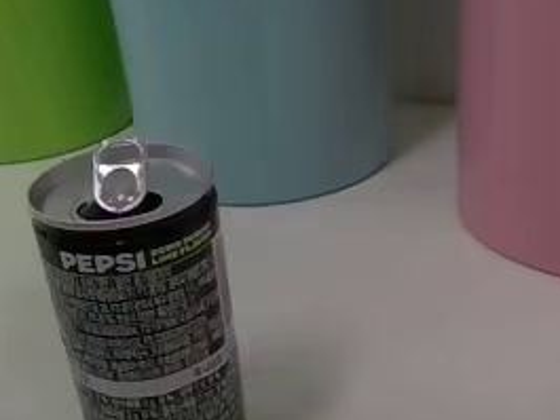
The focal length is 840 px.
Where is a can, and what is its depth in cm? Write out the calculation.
Position in the image: (140, 302)
Opposite edges: (65, 343), (229, 302)
Span in the image = sqrt((229 - 65)**2 + (343 - 302)**2) = 169 px
Physical span ~ 4.9 cm
Distance from the camera = focal length * physical span / span in the image = 840 * 4.9 / 169 = 24.4 cm
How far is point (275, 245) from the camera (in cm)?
40.2
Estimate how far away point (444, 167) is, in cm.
45.5
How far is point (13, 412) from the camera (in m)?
0.32
